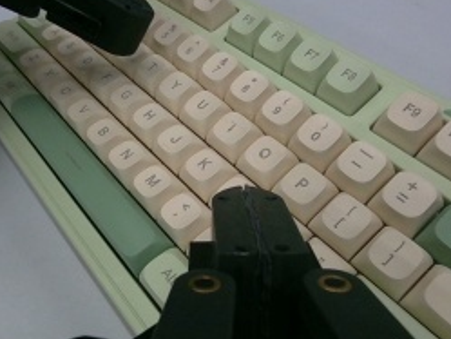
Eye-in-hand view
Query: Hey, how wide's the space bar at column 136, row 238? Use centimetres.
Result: Close to 1.6 cm.
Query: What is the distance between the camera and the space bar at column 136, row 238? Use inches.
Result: I'd estimate 5.6 in.
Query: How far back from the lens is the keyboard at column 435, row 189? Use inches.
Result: 4.9 in or so.
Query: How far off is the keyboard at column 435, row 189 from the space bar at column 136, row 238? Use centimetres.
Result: Close to 10.2 cm.
